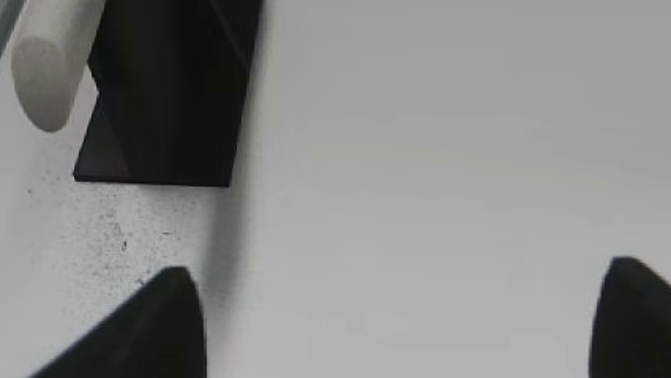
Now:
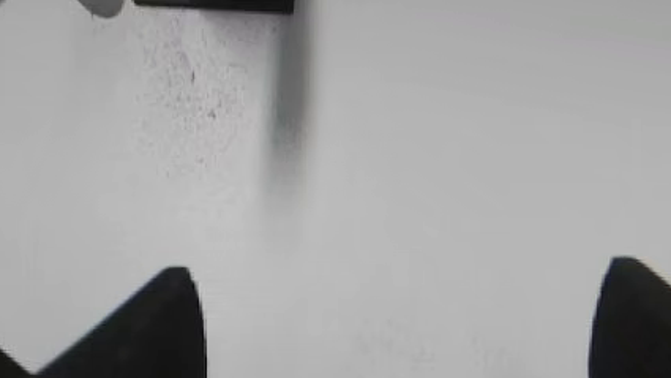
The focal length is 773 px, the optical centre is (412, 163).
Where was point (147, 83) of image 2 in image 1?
[77, 251]
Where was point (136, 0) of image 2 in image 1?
[76, 176]
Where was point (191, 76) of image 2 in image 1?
[123, 245]
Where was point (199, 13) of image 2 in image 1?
[137, 188]
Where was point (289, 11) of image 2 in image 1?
[226, 185]
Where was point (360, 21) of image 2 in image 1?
[294, 194]
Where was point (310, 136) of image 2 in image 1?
[239, 299]
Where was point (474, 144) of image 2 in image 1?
[404, 304]
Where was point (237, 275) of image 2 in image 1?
out of view
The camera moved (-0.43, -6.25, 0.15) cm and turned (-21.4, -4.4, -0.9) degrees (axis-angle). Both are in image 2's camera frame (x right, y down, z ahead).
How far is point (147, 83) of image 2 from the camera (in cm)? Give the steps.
Same point in image 1: (77, 251)
Lens distortion: small
With the camera's turn undone = (77, 251) rotated by (21.4, 4.4, 0.9) degrees = (138, -46)
Disparity in y = -46 - 83 = -129 px
Pixels from centre = -46 - 163 = -209 px
Depth = (focal length * move down - pixels from centre * move ahead) / disparity = (773 * (-6.25) - (-209) * 0.15) / (-129) = (-4831.25 - (-31.35)) / (-129) = -4799.9 / (-129) = 37.2 cm
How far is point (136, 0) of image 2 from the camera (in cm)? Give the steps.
Same point in image 1: (76, 176)
Lens distortion: small
With the camera's turn undone = (76, 176) rotated by (21.4, 4.4, 0.9) degrees = (127, -126)
Disparity in y = -126 - 0 = -126 px
Pixels from centre = -126 - 163 = -289 px
Depth = (focal length * move down - pixels from centre * move ahead) / disparity = (773 * (-6.25) - (-289) * 0.15) / (-126) = (-4831.25 - (-43.35)) / (-126) = -4787.9 / (-126) = 38.0 cm
